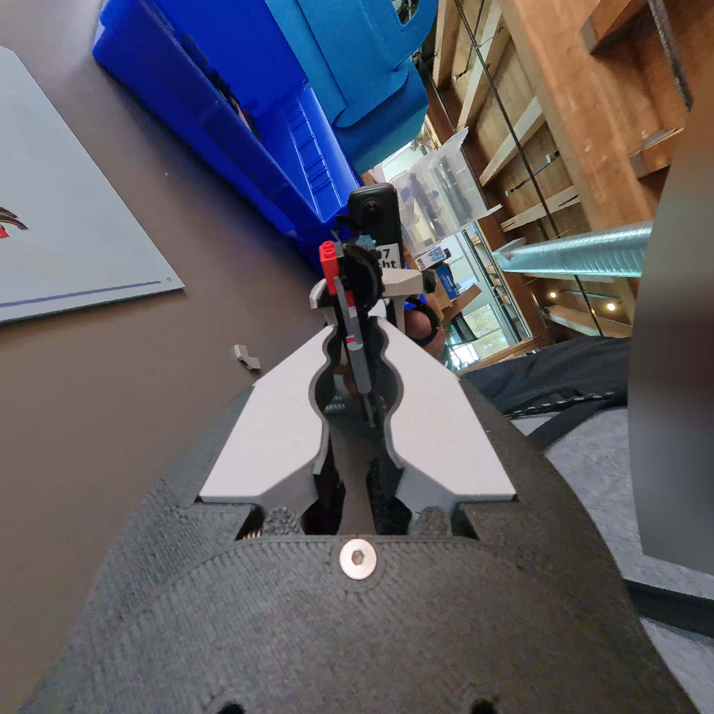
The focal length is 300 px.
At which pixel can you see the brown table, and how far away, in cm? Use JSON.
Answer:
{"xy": [116, 425], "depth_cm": 11.1}

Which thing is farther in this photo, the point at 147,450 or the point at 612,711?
the point at 147,450

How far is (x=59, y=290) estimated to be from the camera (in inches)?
4.43

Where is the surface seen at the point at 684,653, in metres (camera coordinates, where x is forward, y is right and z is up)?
(0.143, 0.156, -0.142)

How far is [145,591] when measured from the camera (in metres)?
0.05

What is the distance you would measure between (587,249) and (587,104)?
1354 mm

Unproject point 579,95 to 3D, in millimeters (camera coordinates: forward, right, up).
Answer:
(2889, 2146, 2519)

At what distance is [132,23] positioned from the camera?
177 millimetres

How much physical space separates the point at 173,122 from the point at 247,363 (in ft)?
0.67

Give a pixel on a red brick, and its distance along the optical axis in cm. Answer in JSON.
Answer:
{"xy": [328, 259], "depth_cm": 12.4}

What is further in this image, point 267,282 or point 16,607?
point 267,282

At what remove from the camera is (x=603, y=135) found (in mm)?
2936

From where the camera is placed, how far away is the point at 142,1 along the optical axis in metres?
0.17

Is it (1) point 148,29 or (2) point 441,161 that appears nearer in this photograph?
(1) point 148,29

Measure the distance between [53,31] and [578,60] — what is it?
4.34 meters

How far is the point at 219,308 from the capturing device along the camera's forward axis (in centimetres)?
19.4

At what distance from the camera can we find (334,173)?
0.36 metres

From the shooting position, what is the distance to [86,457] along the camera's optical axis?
3.88 inches

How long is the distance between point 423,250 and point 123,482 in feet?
5.76

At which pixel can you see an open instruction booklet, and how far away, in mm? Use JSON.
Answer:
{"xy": [58, 216], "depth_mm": 125}
